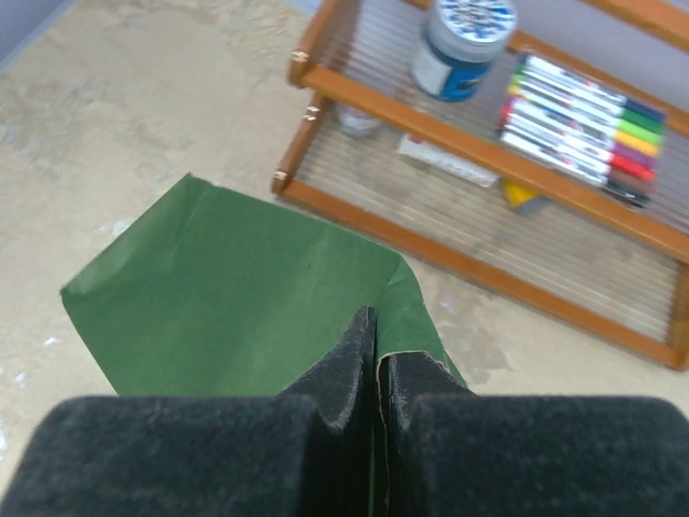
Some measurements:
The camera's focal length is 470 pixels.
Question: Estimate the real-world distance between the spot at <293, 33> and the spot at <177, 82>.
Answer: Approximately 151 mm.

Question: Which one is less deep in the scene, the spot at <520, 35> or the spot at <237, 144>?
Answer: The spot at <520, 35>.

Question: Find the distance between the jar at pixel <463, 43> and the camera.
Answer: Approximately 325 mm.

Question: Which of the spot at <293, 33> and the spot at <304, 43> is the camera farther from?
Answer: The spot at <293, 33>.

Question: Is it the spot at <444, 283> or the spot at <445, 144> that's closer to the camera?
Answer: The spot at <445, 144>.

